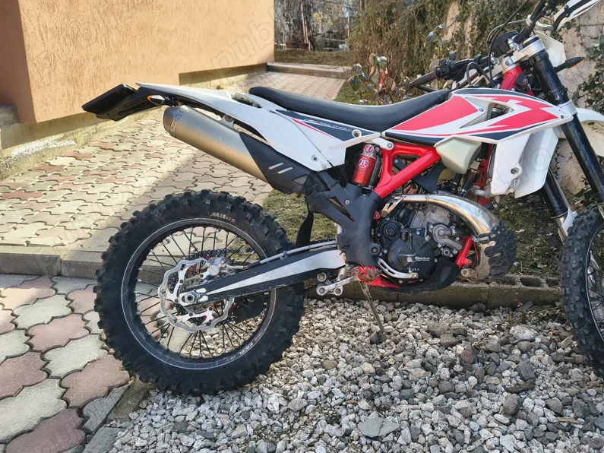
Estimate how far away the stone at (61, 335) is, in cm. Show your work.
Endpoints: (30, 343), (84, 322)
Actual size ≈ 21.2 cm
Apparent size = √((84 - 30)² + (343 - 322)²) = 58 px
Focal length ≈ 530 px
Depth = focal length × actual size / apparent size = 530 × 21.2 / 58 = 193.7 cm
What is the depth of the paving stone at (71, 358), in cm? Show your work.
Endpoints: (45, 367), (101, 343)
Actual size ≈ 21.2 cm
Apparent size = √((101 - 45)² + (367 - 343)²) = 61 px
Depth = focal length × actual size / apparent size = 530 × 21.2 / 61 = 184.2 cm
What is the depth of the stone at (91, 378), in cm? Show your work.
Endpoints: (63, 398), (122, 366)
Actual size ≈ 21.6 cm
Apparent size = √((122 - 63)² + (398 - 366)²) = 67 px
Depth = focal length × actual size / apparent size = 530 × 21.6 / 67 = 170.9 cm
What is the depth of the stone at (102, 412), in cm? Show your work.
Endpoints: (125, 384), (91, 434)
Actual size ≈ 18.3 cm
Apparent size = √((125 - 91)² + (434 - 384)²) = 60 px
Depth = focal length × actual size / apparent size = 530 × 18.3 / 60 = 161.7 cm
